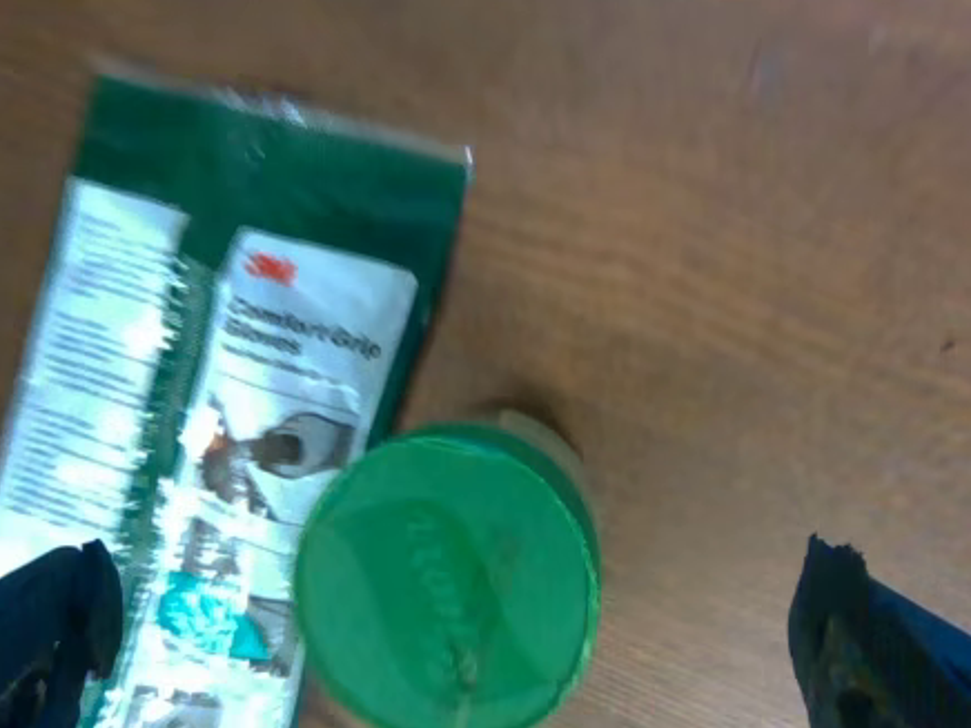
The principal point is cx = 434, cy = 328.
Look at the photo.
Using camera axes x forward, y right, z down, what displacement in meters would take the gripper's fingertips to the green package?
(0.150, -0.059, -0.074)
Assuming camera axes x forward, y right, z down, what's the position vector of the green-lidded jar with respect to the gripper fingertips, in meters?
(0.055, 0.003, 0.012)
